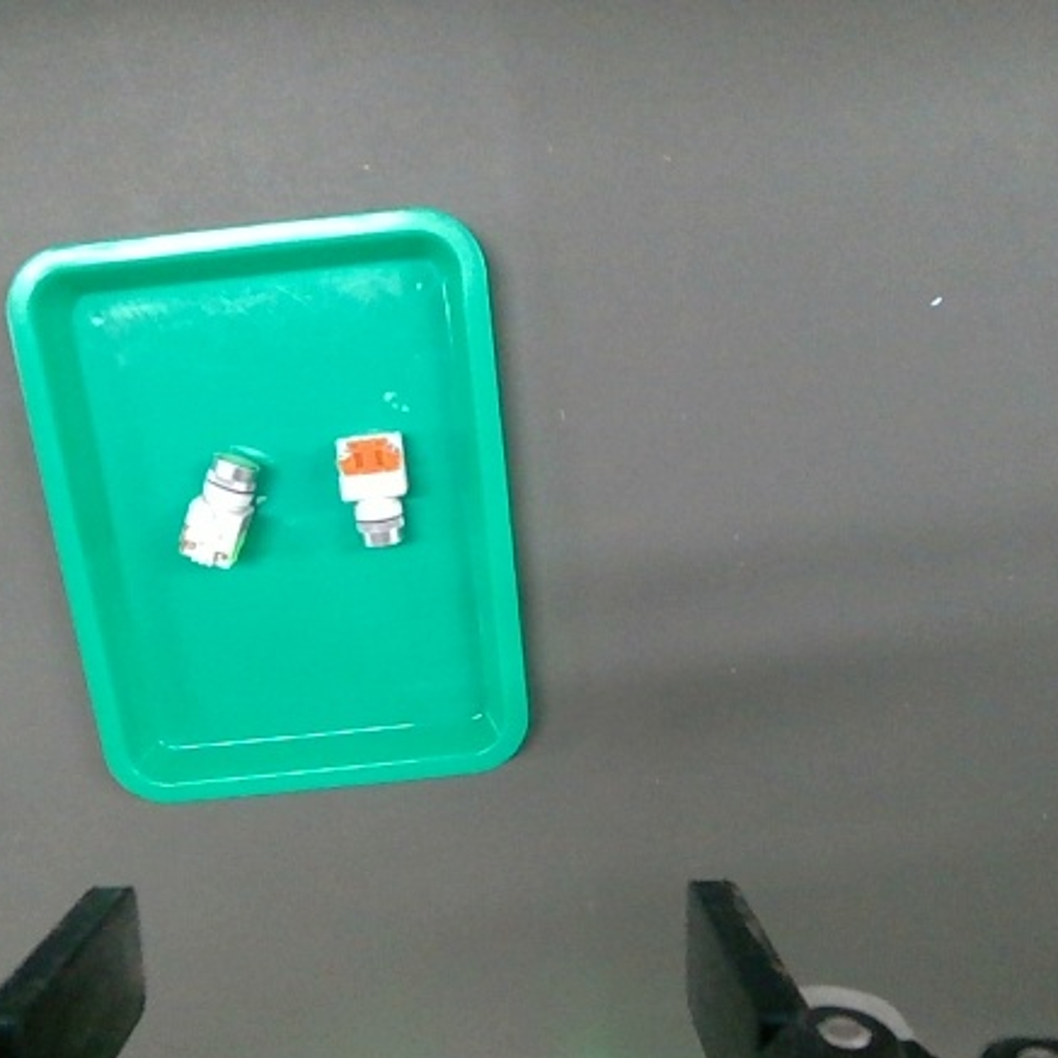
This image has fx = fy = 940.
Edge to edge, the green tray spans 10.3 inches.
